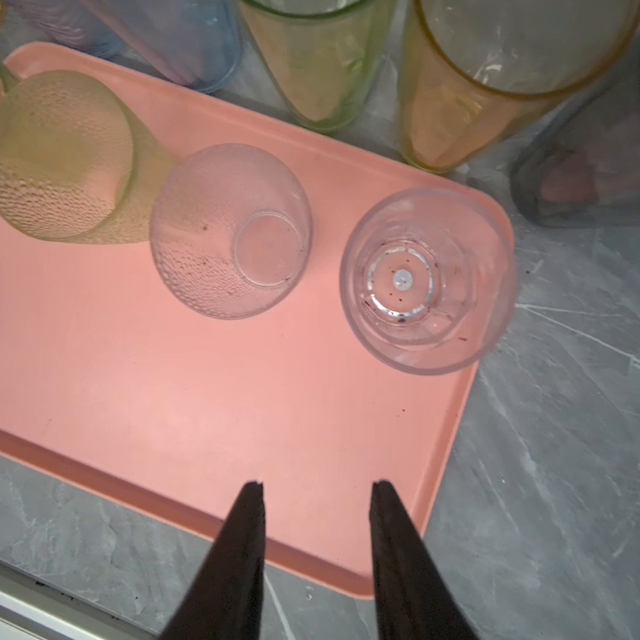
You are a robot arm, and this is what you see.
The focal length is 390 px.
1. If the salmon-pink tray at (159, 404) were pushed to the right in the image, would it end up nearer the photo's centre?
yes
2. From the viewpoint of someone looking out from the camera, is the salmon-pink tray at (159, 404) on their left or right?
left
